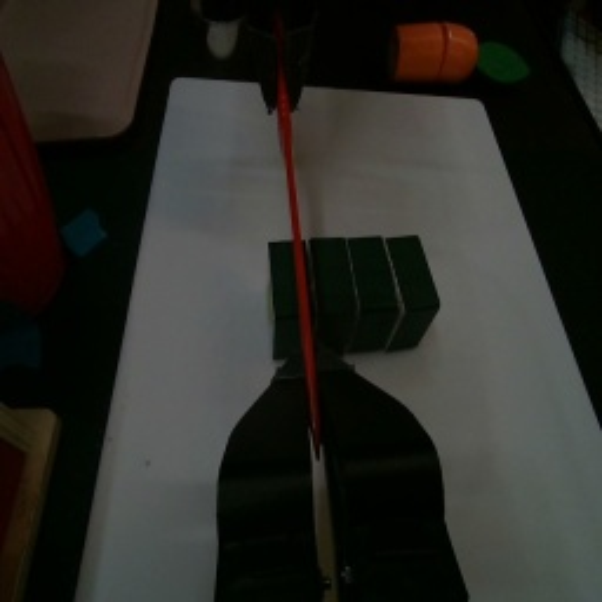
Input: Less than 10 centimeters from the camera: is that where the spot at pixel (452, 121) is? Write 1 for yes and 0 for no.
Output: 0
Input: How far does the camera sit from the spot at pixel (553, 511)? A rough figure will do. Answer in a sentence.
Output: The spot at pixel (553, 511) sits about 18 centimeters away.
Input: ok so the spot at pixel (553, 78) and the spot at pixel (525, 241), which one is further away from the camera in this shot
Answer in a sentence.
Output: The more distant is the spot at pixel (553, 78).
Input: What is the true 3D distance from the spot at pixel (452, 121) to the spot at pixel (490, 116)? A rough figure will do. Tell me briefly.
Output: 4 centimeters or so.
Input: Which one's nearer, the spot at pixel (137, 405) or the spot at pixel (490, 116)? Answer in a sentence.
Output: It looks like the spot at pixel (137, 405) is nearer.
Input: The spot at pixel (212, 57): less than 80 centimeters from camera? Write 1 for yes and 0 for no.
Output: 1
